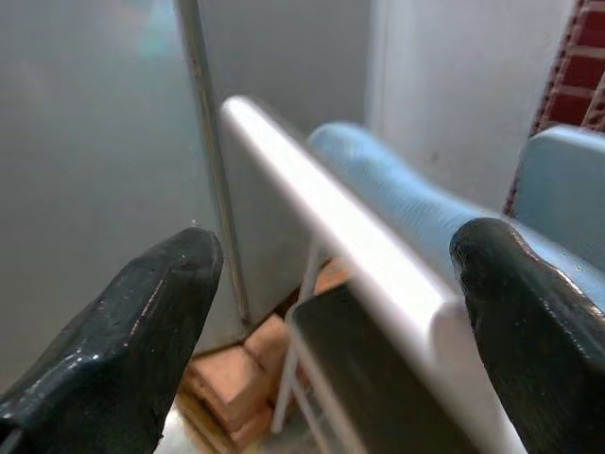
pixel [122, 287]–pixel [159, 359] distance (m): 0.014
depth at pixel [283, 387] (m): 0.725
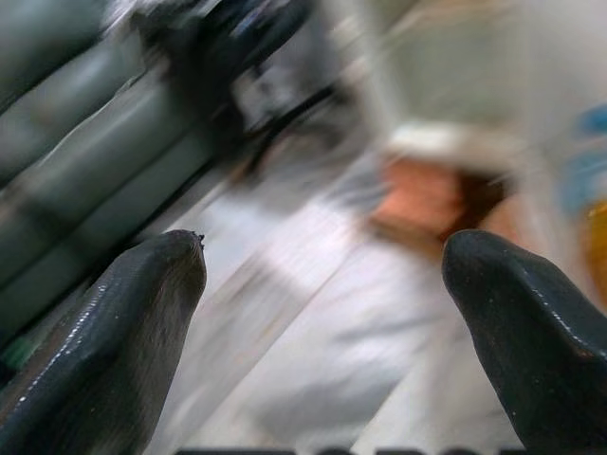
pixel [287, 300]–pixel [447, 255] distance (m): 0.951
depth at pixel [287, 300] (m): 1.026
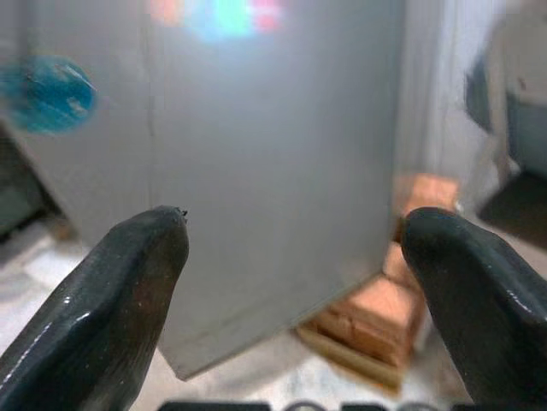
pixel [438, 307]–pixel [370, 335] distance (m): 0.707
depth at pixel [244, 382] (m): 0.837
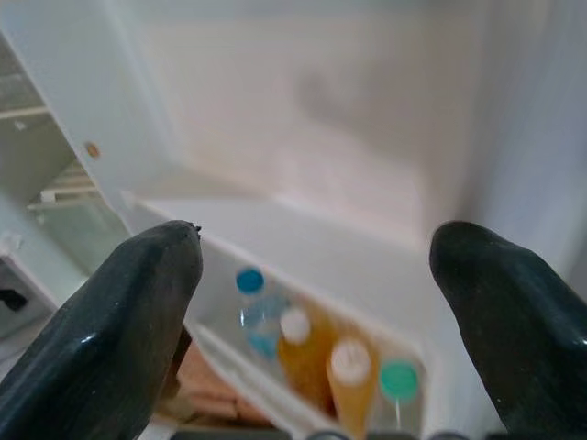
pixel [525, 401]–pixel [450, 228] distance (m): 0.044
depth at pixel [554, 409] (m): 0.064
